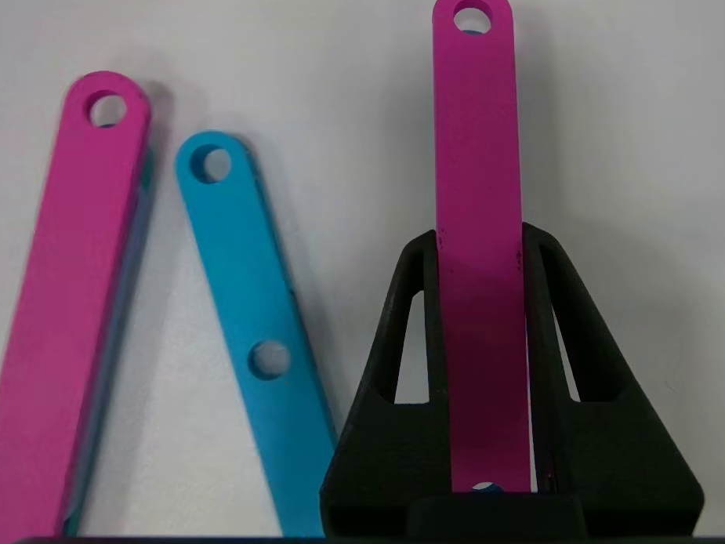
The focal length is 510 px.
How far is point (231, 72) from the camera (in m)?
0.14
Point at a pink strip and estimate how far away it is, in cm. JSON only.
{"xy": [18, 502], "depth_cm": 11.3}
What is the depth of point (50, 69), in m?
0.14
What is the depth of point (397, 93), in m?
0.14
